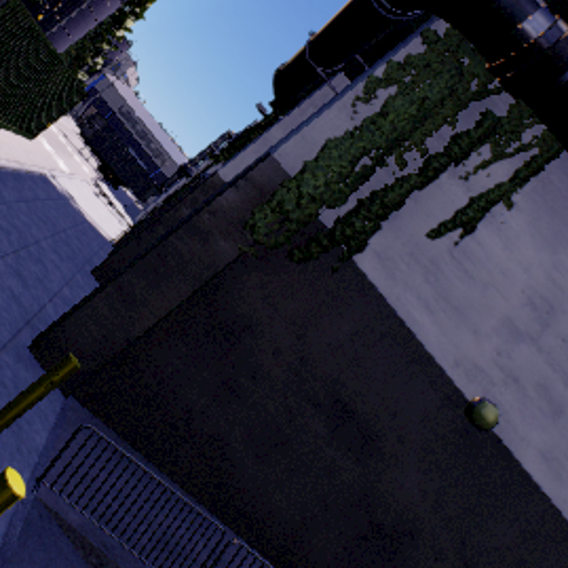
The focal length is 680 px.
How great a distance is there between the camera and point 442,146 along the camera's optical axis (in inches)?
465

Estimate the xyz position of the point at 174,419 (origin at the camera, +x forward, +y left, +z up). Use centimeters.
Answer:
(1160, 186, -210)

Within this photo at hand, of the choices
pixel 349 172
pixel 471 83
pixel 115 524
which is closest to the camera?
pixel 115 524

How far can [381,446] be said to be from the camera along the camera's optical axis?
12263 millimetres

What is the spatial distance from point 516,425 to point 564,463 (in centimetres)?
93

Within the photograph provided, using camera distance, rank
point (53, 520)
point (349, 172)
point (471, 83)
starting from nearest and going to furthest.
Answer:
point (53, 520)
point (349, 172)
point (471, 83)

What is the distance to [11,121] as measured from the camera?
16.6 metres

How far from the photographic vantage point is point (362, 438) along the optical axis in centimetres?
1219

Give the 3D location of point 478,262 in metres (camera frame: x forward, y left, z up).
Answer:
(12.17, -3.05, 0.49)

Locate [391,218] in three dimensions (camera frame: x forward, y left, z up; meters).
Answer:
(11.82, -1.70, 1.18)

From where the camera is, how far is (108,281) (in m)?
10.7

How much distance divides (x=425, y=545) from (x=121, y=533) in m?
5.92

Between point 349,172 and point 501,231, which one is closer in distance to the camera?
point 349,172

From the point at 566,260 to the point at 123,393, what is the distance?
24.8ft

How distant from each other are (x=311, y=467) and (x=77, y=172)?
117 feet

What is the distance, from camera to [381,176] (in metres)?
11.7

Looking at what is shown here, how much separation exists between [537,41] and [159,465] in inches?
341

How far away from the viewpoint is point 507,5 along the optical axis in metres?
10.1

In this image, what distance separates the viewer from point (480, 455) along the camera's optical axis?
1256 cm

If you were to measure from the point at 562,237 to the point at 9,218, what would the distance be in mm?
11163

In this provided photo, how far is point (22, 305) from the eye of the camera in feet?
38.3

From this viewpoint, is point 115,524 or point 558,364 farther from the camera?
point 558,364

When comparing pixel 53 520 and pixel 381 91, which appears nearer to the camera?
pixel 53 520
